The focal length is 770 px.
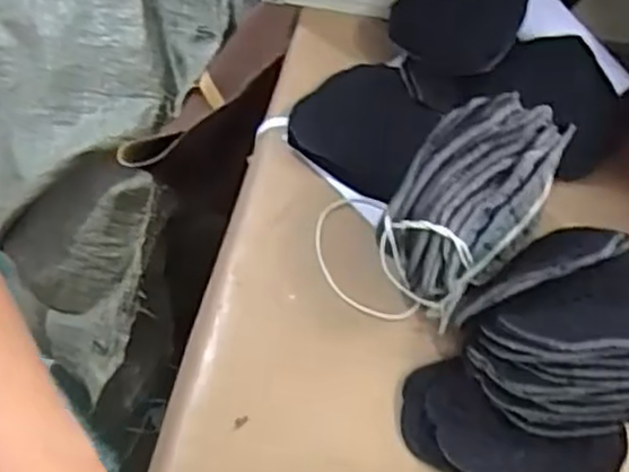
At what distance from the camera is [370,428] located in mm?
432

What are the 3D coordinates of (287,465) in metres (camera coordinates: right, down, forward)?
(-0.015, 0.124, 0.418)

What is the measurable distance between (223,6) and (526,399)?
0.754m

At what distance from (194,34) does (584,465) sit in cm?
73.8

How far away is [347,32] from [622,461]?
364 mm

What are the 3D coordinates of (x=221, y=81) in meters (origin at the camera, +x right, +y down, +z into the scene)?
(-0.090, -0.150, 0.756)

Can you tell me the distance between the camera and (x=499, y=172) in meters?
0.414

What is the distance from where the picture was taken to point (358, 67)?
56.6cm

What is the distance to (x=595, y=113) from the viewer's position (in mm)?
529

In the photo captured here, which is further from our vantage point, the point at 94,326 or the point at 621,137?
the point at 94,326

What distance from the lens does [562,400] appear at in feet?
1.303

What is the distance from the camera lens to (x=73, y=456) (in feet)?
1.055

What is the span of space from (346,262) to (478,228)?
96 mm

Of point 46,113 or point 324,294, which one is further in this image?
point 46,113

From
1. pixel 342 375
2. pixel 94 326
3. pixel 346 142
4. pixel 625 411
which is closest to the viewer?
pixel 625 411

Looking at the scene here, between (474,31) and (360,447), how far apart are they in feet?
1.004

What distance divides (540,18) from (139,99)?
0.494 metres

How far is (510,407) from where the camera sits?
406mm

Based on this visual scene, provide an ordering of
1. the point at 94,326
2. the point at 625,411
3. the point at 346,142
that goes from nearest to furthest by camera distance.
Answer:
the point at 625,411 < the point at 346,142 < the point at 94,326

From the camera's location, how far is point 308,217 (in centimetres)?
50.6

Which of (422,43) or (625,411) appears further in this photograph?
(422,43)

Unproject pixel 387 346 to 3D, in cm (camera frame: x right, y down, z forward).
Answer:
(4.4, 6.6, 46.2)

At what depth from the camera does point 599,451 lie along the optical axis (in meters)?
0.420
